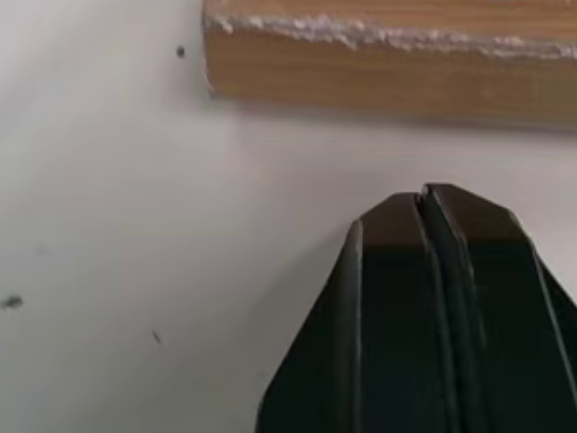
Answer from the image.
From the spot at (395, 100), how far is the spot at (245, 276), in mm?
29 mm
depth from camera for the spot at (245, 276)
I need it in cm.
10.2 cm
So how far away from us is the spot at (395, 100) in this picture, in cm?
9.9 cm
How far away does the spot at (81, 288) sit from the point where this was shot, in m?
0.102 m
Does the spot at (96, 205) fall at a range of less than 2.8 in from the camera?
No
